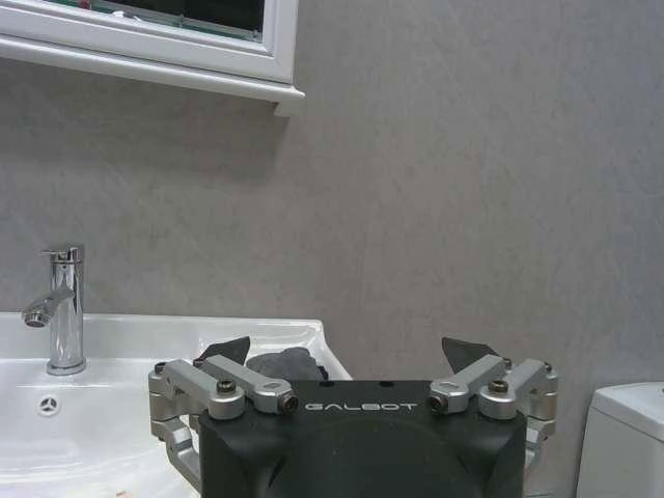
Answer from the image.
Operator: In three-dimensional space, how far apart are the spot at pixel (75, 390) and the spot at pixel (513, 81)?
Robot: 94.0 centimeters
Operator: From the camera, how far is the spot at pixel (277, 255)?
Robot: 72.6 centimeters
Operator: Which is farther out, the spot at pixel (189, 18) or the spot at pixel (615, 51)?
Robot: The spot at pixel (615, 51)
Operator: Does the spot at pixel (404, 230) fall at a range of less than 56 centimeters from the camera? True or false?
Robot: False
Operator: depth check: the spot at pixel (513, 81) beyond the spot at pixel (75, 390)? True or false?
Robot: True
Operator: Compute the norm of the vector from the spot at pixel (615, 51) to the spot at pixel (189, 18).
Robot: 88.1 centimeters
